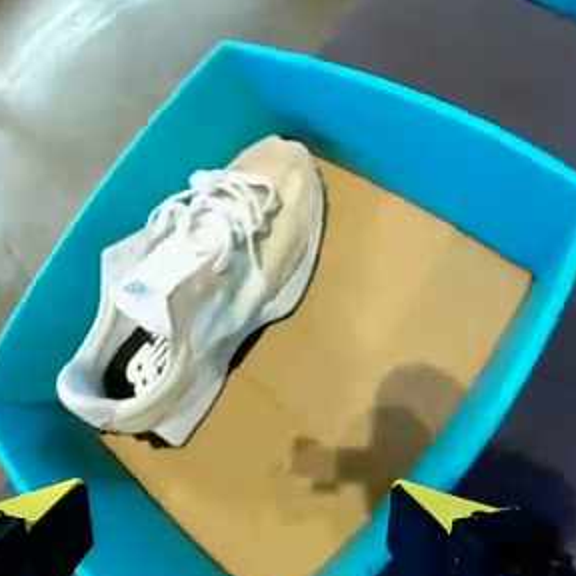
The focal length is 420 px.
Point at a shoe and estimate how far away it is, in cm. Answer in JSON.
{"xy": [219, 263], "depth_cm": 28.2}
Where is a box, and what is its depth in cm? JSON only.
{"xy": [429, 153], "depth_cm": 26.0}
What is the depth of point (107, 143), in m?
1.718
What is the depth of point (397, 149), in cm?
28.5
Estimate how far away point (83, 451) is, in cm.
35.9
